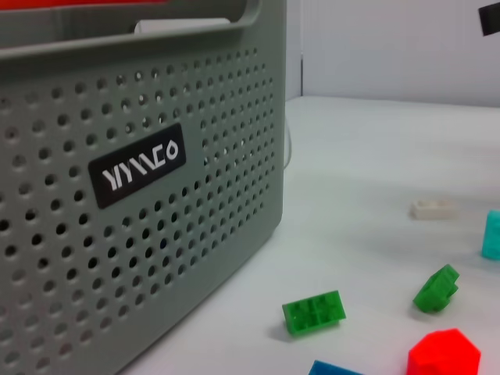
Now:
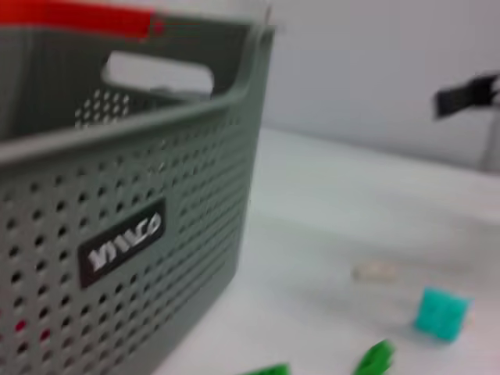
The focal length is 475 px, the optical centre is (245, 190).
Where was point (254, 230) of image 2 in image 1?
[304, 185]
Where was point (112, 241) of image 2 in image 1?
[126, 164]
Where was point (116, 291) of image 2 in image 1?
[141, 216]
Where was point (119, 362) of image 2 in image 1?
[156, 292]
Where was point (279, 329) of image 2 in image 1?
[328, 268]
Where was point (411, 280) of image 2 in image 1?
[477, 214]
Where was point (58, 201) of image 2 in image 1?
[58, 115]
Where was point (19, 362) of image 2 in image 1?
[42, 278]
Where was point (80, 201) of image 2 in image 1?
[83, 117]
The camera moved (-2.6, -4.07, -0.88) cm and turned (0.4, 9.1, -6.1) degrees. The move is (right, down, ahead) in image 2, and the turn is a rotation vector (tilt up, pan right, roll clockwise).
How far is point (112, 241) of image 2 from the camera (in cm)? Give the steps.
Match in image 1: (126, 164)
Lens distortion: small
Corrected for the turn = (126, 164) rotated by (-0.4, -9.1, 6.1) degrees = (46, 149)
Parallax in y = 149 - 241 = -92 px
Pixels from centre = 149 - 190 = -41 px
Depth = (focal length · move down - pixels from centre · move ahead) / parallax = (475 · (-4.07) - (-41) · (-0.88)) / (-92) = (-1933.25 - 36.08) / (-92) = -1969.33 / (-92) = 21.4 cm
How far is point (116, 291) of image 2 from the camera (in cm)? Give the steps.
Match in image 1: (141, 216)
Lens distortion: small
Corrected for the turn = (141, 216) rotated by (-0.4, -9.1, 6.1) degrees = (56, 205)
Parallax in y = 205 - 291 = -86 px
Pixels from centre = 205 - 190 = 15 px
Depth = (focal length · move down - pixels from centre · move ahead) / parallax = (475 · (-4.07) - 15 · (-0.88)) / (-86) = (-1933.25 - (-13.2)) / (-86) = -1920.05 / (-86) = 22.3 cm
